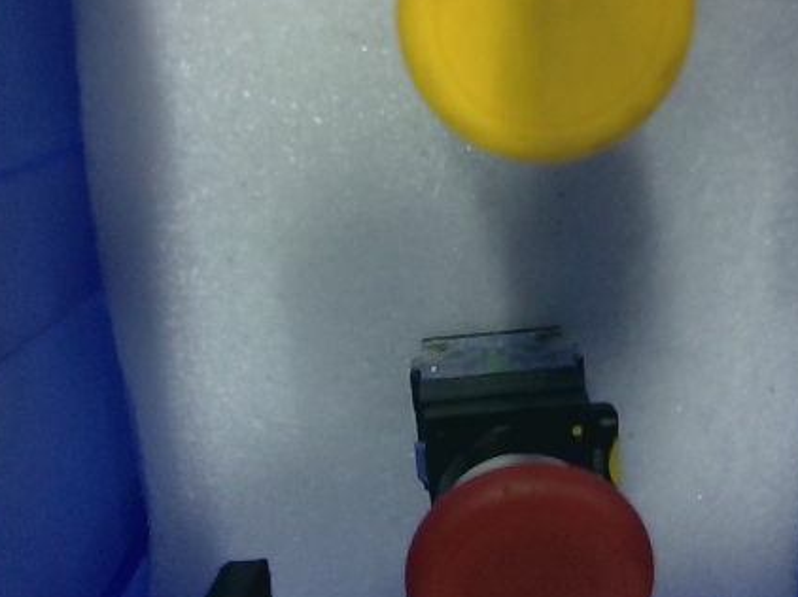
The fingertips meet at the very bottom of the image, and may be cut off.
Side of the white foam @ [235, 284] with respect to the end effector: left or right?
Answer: Confirmed: left.
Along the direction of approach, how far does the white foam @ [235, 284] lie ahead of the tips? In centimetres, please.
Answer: The white foam @ [235, 284] is 4.1 centimetres ahead.
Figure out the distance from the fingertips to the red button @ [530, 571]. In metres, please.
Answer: The fingertips are 0.031 metres from the red button @ [530, 571].
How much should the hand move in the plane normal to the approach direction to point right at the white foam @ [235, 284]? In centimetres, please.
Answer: The alignment correction needed for the white foam @ [235, 284] in gripper coordinates is 6.4 centimetres to the left and 4.9 centimetres up.
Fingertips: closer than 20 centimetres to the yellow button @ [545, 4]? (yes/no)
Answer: Yes.
